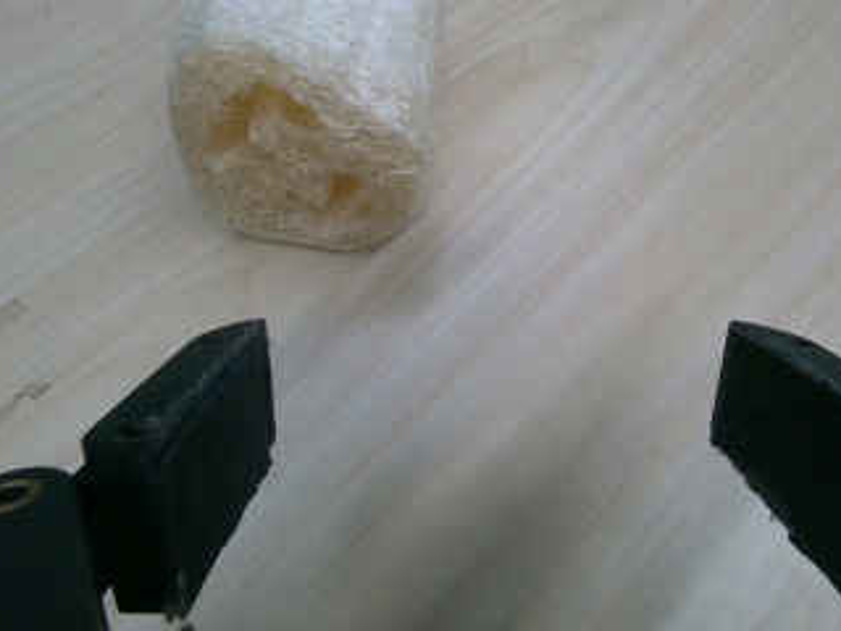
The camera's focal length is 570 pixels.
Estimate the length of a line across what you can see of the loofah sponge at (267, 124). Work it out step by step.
Actual span ≈ 5.8 cm
Endpoints: (172, 124), (434, 124)
Span in the image = 434 − 172 = 262 px
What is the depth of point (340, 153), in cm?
12.6
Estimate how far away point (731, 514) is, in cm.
13.1
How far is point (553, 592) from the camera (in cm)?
12.5
